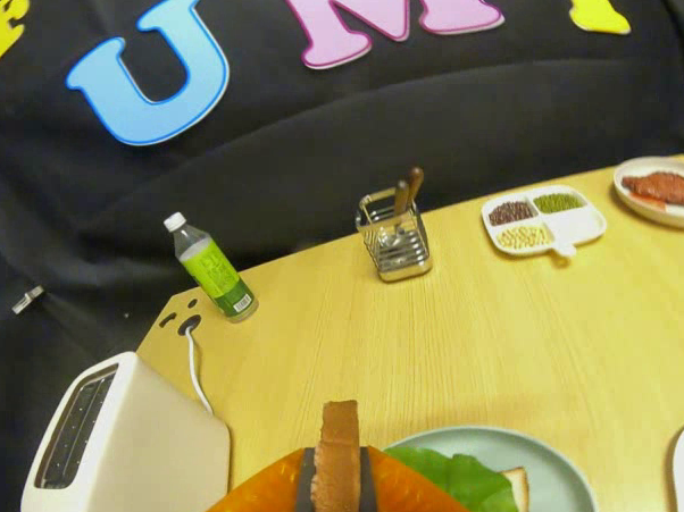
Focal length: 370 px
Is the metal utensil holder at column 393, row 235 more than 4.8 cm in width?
yes

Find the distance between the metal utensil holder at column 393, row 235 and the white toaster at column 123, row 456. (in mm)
398 mm

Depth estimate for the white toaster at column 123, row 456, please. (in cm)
20.2 cm

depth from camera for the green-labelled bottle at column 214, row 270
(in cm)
52.3 cm

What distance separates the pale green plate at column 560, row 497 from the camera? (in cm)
19.0 cm

